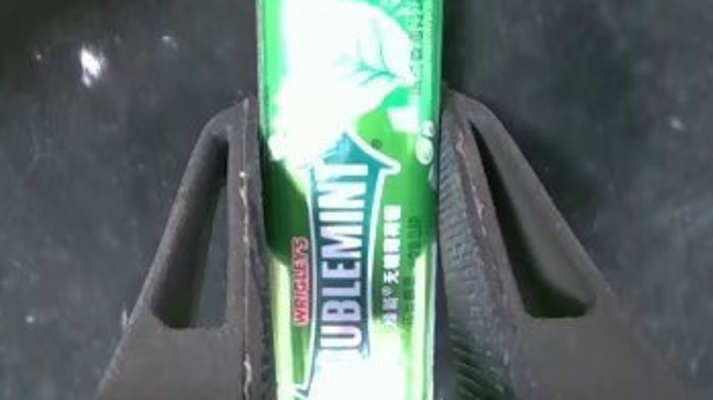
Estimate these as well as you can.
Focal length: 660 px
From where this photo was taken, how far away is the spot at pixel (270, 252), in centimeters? 10.6 cm
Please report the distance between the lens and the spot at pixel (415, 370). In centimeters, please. 11.1 cm
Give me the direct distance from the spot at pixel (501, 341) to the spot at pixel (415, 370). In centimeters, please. 3.4 cm
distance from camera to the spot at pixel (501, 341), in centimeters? 8.0 cm
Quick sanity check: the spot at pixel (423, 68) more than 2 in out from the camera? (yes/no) Yes
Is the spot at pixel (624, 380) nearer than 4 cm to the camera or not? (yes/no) No
